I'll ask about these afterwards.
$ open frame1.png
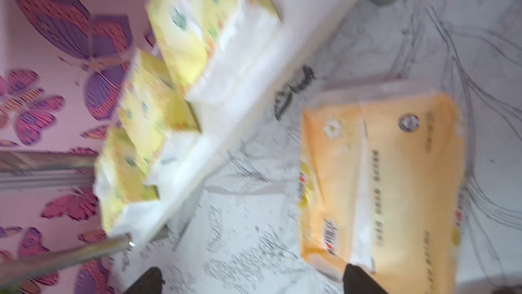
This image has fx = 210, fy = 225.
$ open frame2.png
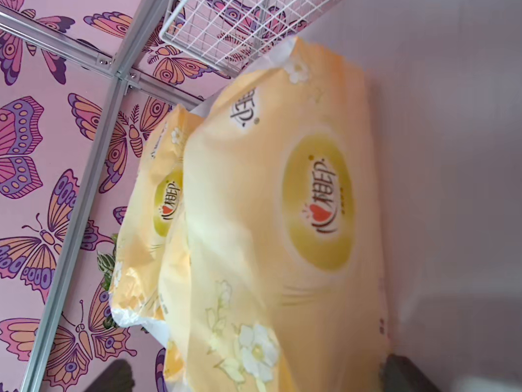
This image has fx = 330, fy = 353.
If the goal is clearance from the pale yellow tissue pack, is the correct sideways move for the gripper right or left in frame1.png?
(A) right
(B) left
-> (B) left
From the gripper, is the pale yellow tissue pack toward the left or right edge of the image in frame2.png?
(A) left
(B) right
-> (A) left
